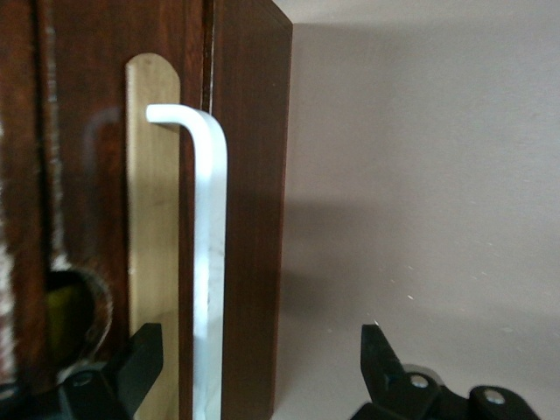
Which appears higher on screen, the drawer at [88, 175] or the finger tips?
In the photo, the drawer at [88, 175] appears higher than the finger tips.
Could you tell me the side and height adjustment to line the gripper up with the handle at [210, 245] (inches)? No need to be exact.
Left: 1 inch / up: 2 inches.
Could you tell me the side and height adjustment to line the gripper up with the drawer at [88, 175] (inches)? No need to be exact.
Left: 2 inches / up: 3 inches.
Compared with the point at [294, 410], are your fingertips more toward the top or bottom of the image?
The fingertips are nearer the top of the image than the point at [294, 410].
